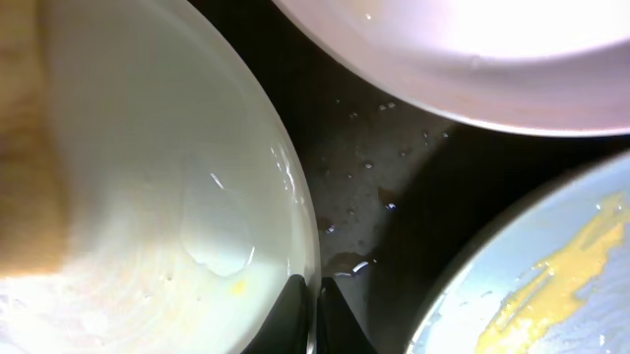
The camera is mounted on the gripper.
Calculate the tool-frame translation, excluding approach, that aligns the gripper with the back plate at [472, 59]. Answer in a sentence.
The move is 4.5 centimetres to the right and 6.4 centimetres up.
How far forward is the back plate at [472, 59], measured from the fingertips along where the gripper points? Answer in a sentence.
I'd say 2.4 centimetres.
